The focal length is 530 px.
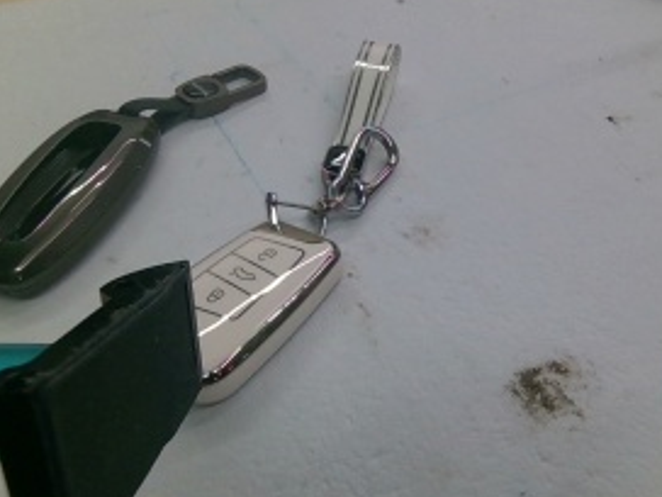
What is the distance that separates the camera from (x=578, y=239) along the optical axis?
198 mm

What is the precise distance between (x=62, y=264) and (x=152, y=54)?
146mm

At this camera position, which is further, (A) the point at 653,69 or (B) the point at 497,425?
(A) the point at 653,69

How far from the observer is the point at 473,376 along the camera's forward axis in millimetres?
162

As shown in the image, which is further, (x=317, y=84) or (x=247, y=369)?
(x=317, y=84)

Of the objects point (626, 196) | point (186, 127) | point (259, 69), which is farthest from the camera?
point (259, 69)

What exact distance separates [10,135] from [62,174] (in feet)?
0.210

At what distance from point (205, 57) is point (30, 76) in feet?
0.272

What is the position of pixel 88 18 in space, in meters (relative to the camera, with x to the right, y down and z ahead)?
(-0.134, -0.129, 0.315)

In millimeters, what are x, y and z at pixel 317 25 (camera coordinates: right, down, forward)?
(-7, -128, 308)

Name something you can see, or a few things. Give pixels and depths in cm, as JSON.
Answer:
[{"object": "silver-and-white key fob", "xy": [254, 298], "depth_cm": 16.6}, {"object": "dark olive key fob", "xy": [59, 193], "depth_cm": 19.5}, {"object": "white strap", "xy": [371, 76], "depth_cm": 23.8}]

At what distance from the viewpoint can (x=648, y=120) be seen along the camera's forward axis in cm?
24.8

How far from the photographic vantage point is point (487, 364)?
165mm

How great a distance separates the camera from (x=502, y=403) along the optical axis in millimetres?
157

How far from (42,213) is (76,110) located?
85 millimetres

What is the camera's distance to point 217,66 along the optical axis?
28.0cm

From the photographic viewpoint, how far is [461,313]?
0.585 ft

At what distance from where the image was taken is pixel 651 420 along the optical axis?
15.0 centimetres
